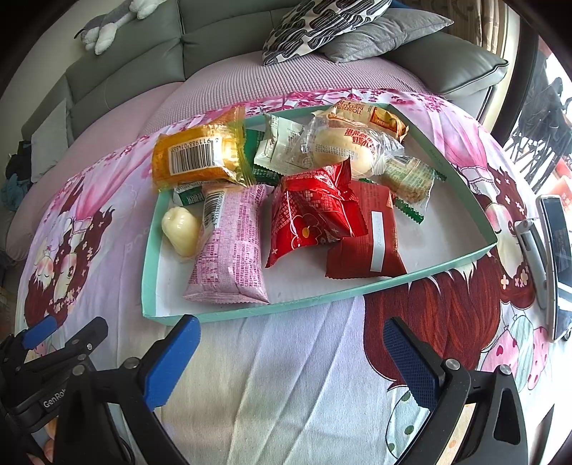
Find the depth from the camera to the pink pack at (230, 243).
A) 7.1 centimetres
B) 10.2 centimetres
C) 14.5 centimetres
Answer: C
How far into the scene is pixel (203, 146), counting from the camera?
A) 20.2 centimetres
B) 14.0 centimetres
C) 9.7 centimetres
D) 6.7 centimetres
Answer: B
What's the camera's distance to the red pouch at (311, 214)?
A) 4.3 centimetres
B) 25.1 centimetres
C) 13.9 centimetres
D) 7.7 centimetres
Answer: C
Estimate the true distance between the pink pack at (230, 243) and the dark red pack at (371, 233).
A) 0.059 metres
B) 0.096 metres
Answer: B
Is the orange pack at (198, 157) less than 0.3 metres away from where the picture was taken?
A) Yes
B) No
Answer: A
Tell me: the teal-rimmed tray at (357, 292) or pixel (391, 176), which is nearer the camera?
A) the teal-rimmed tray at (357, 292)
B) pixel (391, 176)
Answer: A
